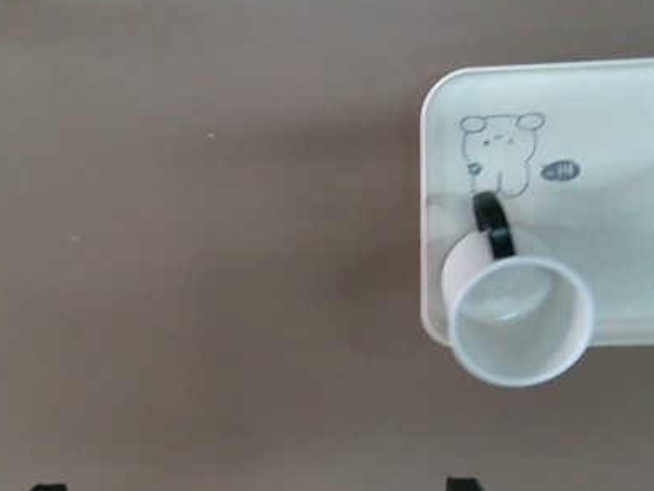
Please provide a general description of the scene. A white mug with a black handle rests at the corner of a pale tray on the right side of the view. The tray lies on a plain brownish surface that is otherwise largely empty. Small dark tips are visible along the bottom edge of the image.
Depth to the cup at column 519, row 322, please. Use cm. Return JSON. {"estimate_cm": 51.4}
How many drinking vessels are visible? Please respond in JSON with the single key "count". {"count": 1}
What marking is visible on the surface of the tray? The tray bears a simple line drawing of a cartoon animal with rounded ears, beside a small dark oval containing light characters.
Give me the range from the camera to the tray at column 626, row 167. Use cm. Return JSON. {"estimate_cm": 47.3}
